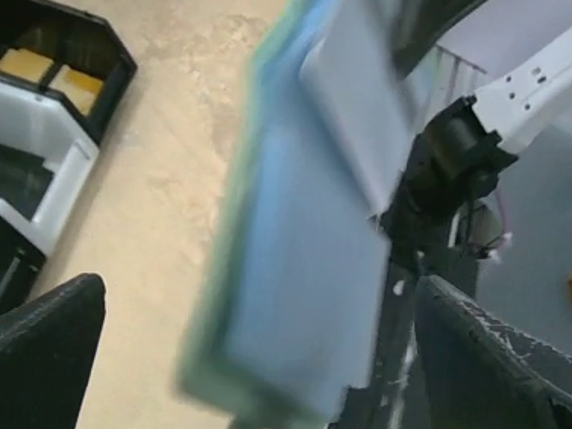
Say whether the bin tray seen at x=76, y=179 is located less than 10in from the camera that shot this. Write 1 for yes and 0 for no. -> 0
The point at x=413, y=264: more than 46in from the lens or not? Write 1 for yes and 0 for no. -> 0
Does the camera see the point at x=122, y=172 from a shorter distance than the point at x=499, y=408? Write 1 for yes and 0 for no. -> 0
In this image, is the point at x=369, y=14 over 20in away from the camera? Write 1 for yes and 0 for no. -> 0
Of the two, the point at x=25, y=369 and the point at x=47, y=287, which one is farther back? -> the point at x=47, y=287
